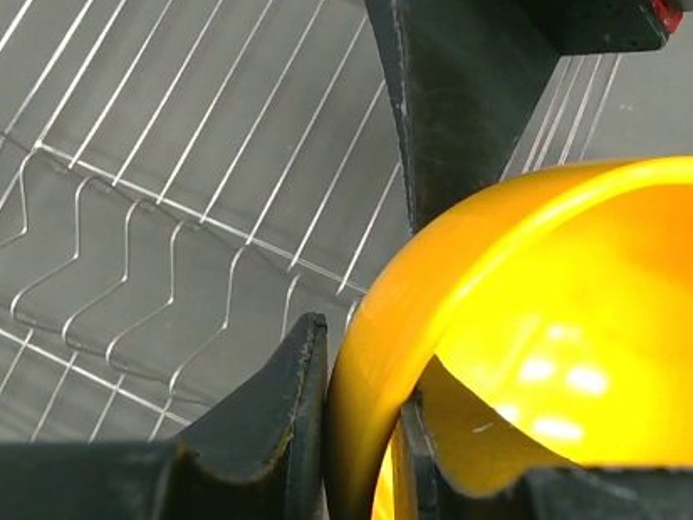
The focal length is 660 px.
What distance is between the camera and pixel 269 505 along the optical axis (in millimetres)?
52

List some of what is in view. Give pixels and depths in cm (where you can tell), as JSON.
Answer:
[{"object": "glossy round orange bowl", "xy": [616, 314], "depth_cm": 16.3}, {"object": "silver wire dish rack", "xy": [146, 180]}]

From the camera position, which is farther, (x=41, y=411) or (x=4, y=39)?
(x=4, y=39)

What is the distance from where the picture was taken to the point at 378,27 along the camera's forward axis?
17.9cm

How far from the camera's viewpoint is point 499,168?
196 millimetres

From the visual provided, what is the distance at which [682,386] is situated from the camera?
16.2 centimetres

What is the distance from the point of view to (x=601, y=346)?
0.168m

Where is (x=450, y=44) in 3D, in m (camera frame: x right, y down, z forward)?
(0.029, -0.059, 0.179)

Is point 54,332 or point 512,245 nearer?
point 512,245

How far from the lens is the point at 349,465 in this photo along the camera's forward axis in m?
0.102

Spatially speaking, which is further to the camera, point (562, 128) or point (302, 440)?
point (562, 128)

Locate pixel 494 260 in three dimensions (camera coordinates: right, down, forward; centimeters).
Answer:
(2.2, 0.0, 9.6)

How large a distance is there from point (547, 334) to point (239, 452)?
11.2 centimetres

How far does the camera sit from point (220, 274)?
1.326 ft

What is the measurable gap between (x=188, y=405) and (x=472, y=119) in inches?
10.63

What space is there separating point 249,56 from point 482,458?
1.309 ft

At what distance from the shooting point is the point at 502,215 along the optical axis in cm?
10.5

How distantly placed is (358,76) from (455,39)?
25.6cm
